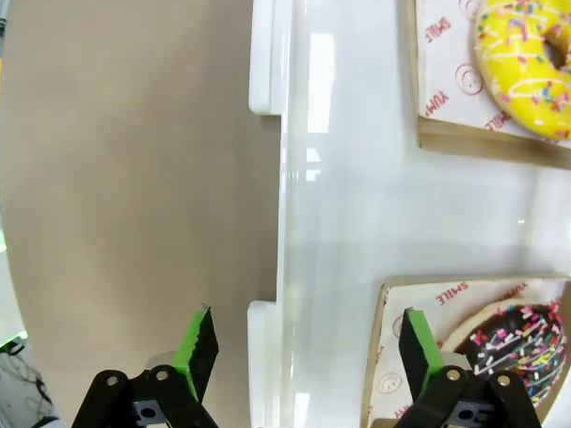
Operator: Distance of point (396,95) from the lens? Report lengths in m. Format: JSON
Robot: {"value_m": 0.167}
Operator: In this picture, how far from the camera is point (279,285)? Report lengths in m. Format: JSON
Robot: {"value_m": 0.179}
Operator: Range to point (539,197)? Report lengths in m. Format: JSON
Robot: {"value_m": 0.164}
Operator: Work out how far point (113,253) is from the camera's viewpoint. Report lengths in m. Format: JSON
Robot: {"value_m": 0.218}
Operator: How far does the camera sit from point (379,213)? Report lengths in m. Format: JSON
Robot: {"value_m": 0.182}
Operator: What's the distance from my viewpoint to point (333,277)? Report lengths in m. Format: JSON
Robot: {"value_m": 0.193}
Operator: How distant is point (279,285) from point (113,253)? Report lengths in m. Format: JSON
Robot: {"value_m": 0.124}
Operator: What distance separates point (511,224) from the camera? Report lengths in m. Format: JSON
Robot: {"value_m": 0.171}
